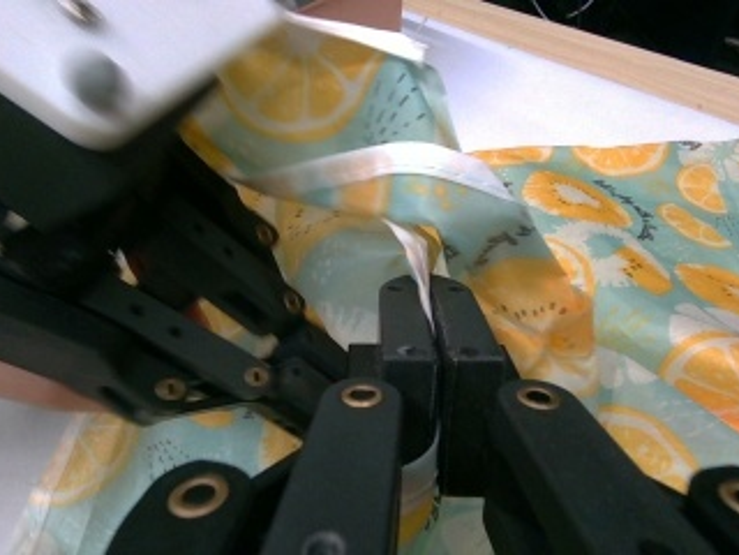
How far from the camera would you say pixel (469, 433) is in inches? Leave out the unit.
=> 3.1
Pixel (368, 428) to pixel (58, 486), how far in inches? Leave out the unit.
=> 6.3
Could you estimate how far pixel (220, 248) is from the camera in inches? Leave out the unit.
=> 4.7
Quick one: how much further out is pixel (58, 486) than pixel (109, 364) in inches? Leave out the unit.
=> 2.5
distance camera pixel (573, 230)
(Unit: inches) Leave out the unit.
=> 9.3
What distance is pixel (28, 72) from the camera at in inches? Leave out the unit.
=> 2.9
